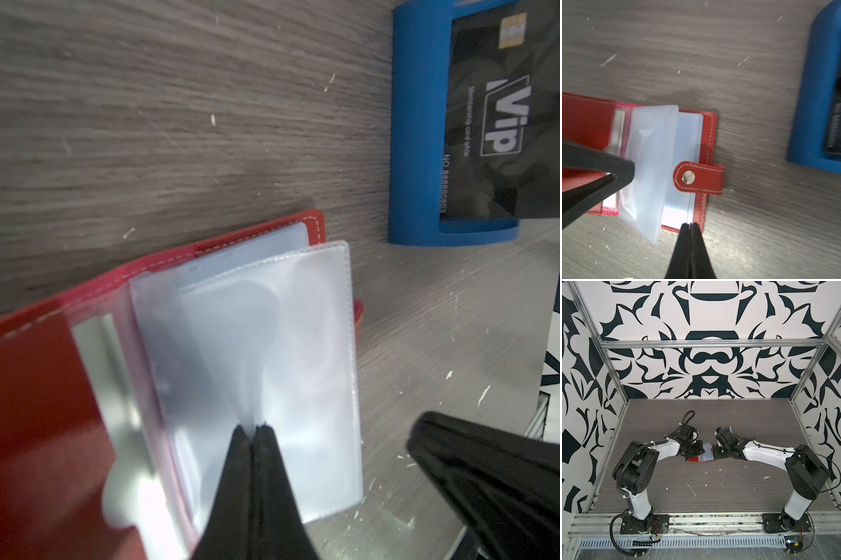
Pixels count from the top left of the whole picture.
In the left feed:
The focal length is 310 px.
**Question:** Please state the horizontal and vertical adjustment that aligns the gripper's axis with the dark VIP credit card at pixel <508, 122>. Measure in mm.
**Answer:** right by 120, then up by 80

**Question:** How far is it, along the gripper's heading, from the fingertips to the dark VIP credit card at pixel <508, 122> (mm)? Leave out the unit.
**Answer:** 91

